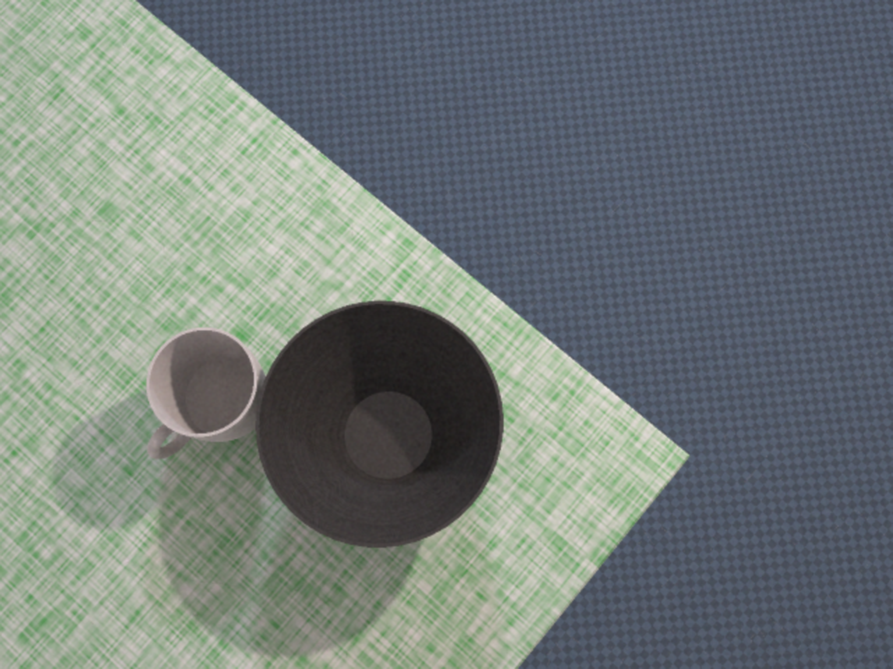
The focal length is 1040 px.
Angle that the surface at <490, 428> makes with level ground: 67 degrees
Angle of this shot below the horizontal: 78 degrees
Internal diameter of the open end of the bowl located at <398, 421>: 0.184 m
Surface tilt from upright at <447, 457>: 35 degrees
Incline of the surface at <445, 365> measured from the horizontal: 59 degrees
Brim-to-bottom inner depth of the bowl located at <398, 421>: 0.095 m
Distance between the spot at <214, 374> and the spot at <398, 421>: 0.165 m
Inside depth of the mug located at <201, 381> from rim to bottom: 0.085 m
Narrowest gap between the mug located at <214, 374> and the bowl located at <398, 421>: 0.007 m
